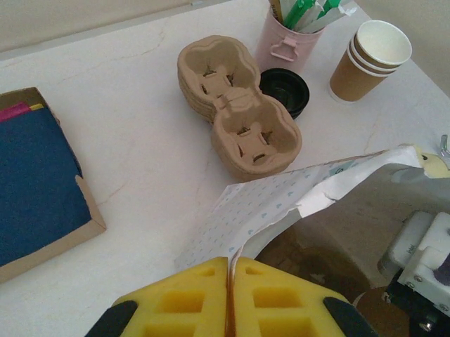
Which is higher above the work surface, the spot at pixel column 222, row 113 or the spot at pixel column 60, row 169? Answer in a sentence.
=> The spot at pixel column 222, row 113 is higher.
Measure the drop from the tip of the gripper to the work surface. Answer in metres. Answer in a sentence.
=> The tips are 0.281 metres up.
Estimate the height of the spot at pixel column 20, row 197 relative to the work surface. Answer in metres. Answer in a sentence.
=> It's 0.016 metres up.
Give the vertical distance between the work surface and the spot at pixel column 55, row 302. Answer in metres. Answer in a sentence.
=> It's 0.000 metres up.
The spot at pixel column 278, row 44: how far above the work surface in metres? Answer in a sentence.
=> Its height is 0.087 metres.
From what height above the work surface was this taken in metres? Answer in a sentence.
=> It's 0.380 metres up.
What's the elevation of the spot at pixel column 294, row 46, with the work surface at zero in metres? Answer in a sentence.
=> It's 0.094 metres up.
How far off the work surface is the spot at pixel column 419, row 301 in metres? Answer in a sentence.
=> Its height is 0.248 metres.
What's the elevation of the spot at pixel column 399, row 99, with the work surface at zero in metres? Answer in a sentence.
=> It's 0.000 metres up.
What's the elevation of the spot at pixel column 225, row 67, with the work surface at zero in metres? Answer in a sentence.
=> It's 0.056 metres up.
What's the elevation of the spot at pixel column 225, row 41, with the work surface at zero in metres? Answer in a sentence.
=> It's 0.090 metres up.
